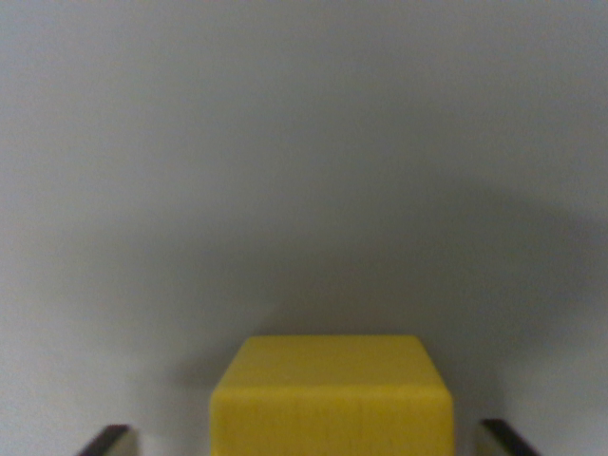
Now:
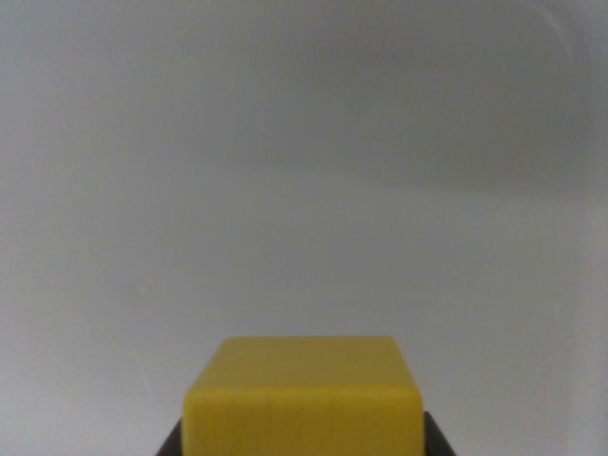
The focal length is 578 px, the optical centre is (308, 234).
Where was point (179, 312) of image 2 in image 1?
[6, 261]
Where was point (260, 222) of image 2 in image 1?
[183, 56]
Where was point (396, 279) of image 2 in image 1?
[492, 182]
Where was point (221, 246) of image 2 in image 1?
[97, 112]
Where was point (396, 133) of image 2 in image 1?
out of view
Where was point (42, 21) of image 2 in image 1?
out of view
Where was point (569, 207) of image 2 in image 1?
out of view
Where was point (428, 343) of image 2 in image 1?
[565, 325]
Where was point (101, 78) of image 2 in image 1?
out of view
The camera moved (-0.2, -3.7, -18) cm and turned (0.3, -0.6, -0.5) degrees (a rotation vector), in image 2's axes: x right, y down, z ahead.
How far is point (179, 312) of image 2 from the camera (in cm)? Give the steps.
Same point in image 1: (6, 261)
Lens distortion: small
Without the rotation = (6, 261) rotated by (-0.3, 0.6, 0.5) degrees = (13, 261)
Disparity in x = 13 - 179 = -166 px
Pixels from centre = 13 - 308 = -295 px
Depth = (focal length * move right - pixels from centre * move ahead) / disparity = (578 * (-0.2) - (-295) * (-18)) / (-166) = (-115.6 - 5310) / (-166) = -5425.6 / (-166) = 32.7 cm
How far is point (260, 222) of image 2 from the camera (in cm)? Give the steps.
Same point in image 1: (183, 56)
Lens distortion: small
Without the rotation = (183, 56) rotated by (-0.3, 0.6, 0.5) degrees = (191, 59)
Disparity in y = 59 - 222 = -163 px
Pixels from centre = 59 - 234 = -175 px
Depth = (focal length * move down - pixels from centre * move ahead) / disparity = (578 * (-3.7) - (-175) * (-18)) / (-163) = (-2138.6 - 3150) / (-163) = -5288.6 / (-163) = 32.4 cm
